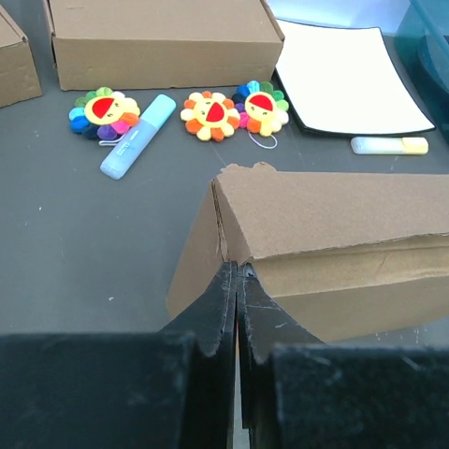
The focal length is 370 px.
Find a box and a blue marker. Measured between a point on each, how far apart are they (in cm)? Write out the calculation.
Box: at (119, 44), depth ≈ 37.0 cm
Blue marker: at (129, 149), depth ≈ 36.6 cm
Offset in the image plane ≈ 10.9 cm
Depth offset = 37.0 - 36.6 = 0.4 cm
Distance = √(offset in the image plane² + depth offset²) = √(10.9² + 0.4²) = 10.9 cm
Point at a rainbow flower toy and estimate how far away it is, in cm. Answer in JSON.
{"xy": [104, 114], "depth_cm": 37.3}
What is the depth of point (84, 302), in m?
0.302
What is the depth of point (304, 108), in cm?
45.8
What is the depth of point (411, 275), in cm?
19.5
